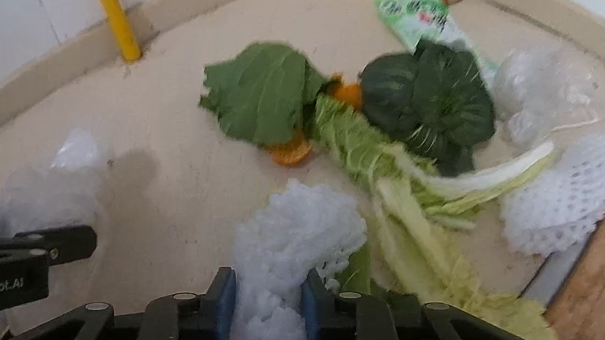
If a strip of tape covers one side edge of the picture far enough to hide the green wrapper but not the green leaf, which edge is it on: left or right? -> right
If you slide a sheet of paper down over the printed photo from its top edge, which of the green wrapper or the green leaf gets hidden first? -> the green wrapper
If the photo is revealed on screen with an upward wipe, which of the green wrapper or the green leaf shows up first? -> the green leaf
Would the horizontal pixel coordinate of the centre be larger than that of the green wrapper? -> no
